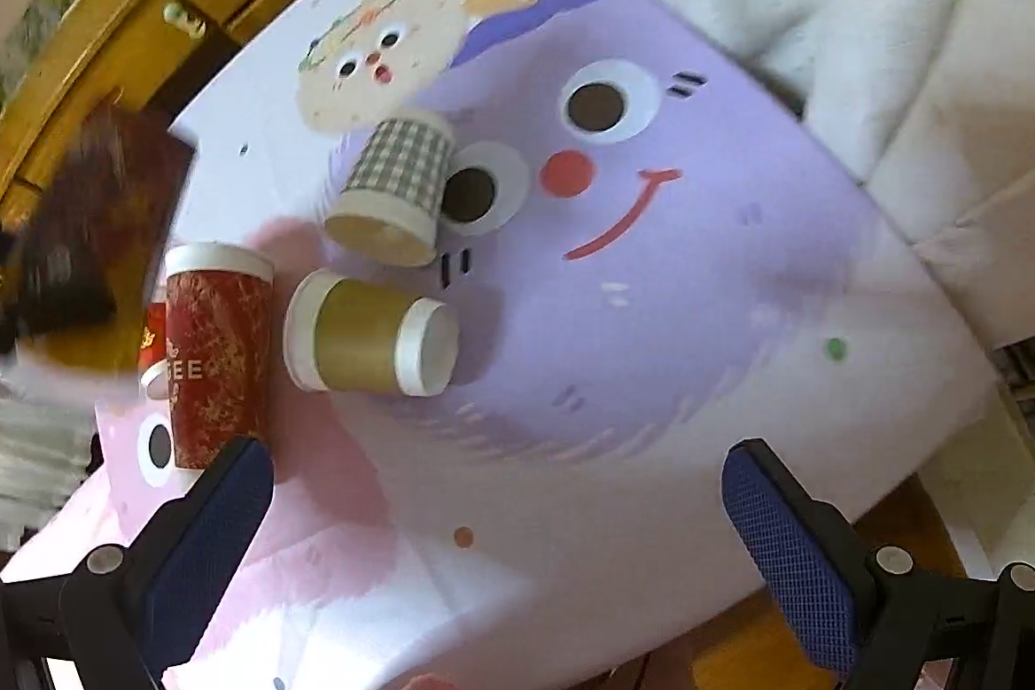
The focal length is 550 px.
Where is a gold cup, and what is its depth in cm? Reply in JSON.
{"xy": [369, 342], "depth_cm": 29.4}
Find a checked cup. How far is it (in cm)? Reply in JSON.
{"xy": [400, 182], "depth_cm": 31.5}
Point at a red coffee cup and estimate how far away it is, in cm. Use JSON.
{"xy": [218, 351], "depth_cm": 33.5}
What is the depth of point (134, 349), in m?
0.179
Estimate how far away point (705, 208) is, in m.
0.302
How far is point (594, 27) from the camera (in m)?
0.367
